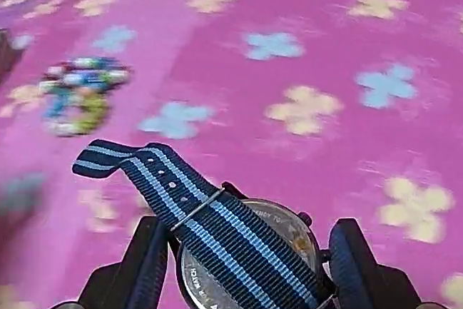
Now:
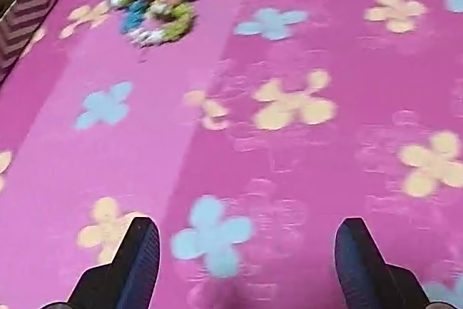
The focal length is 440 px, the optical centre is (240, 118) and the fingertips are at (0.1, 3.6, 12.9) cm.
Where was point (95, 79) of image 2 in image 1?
[17, 166]
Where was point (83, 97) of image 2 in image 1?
[5, 182]
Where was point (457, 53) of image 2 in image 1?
[355, 160]
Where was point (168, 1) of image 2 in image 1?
[84, 92]
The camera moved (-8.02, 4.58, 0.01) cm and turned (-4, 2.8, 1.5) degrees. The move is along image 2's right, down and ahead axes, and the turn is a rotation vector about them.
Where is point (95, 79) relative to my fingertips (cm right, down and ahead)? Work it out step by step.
Same point in image 1: (17, 166)
Lens distortion: too large to triangulate
Estimated depth: about 28.8 cm
Right of the camera: about -9.9 cm
Down from the camera: about -2.6 cm
From the fingertips = (right, down, depth) - fingertips = (-9.9, -2.6, 28.8) - (0.1, 3.6, 12.9) = (-10.0, -6.2, 15.9) cm
Between the fingers? no
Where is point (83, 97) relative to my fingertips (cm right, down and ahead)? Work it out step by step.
Same point in image 1: (5, 182)
Lens distortion: too large to triangulate
Estimated depth: about 28.0 cm
Right of the camera: about -10.5 cm
Down from the camera: about -1.4 cm
From the fingertips = (right, down, depth) - fingertips = (-10.5, -1.4, 28.0) - (0.1, 3.6, 12.9) = (-10.6, -5.0, 15.1) cm
Between the fingers? no
